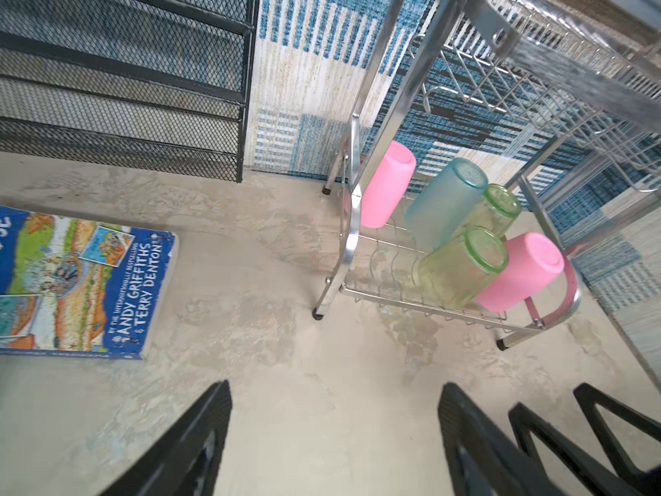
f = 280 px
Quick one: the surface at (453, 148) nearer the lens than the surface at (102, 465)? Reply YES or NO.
NO.
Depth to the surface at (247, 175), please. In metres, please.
0.477 meters.
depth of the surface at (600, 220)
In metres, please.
0.643 meters.
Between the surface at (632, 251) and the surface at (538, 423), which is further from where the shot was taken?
The surface at (632, 251).
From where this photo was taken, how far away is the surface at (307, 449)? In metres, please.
0.296 meters.
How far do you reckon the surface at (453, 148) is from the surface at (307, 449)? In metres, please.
0.550 meters.
